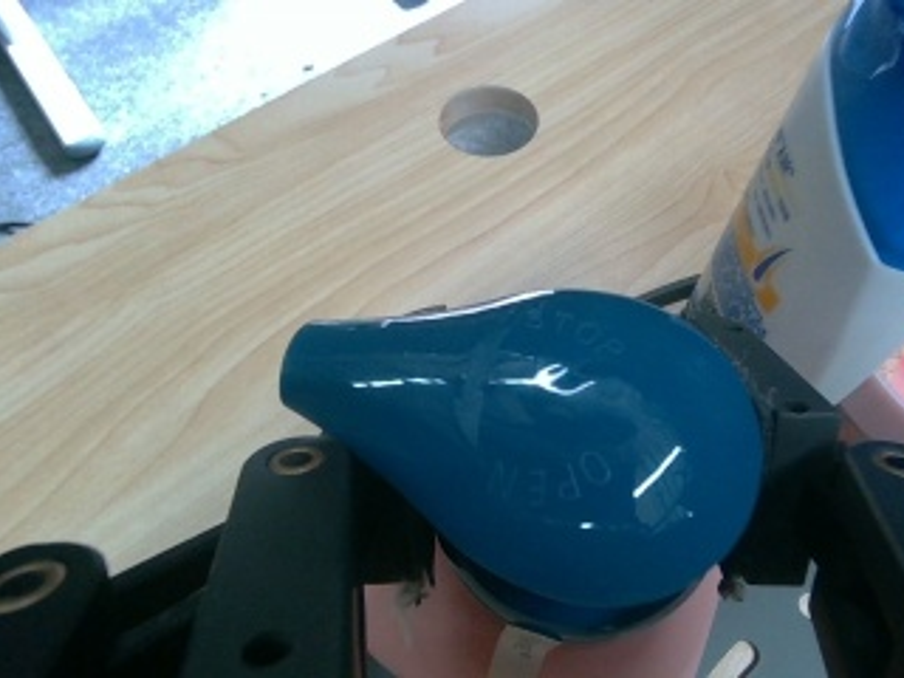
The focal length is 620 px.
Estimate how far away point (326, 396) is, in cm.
7.5
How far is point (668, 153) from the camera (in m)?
0.30
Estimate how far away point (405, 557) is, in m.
0.08
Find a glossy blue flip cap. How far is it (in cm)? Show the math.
Location: (543, 411)
Endpoints: (438, 313), (701, 572)
Size in pixels = √((701 − 438)² + (572 − 313)²) = 369 px
Physical size ≈ 4.4 cm
Distance = focal length × physical size / size in pixels = 620 × 4.4 / 369 = 7.4 cm
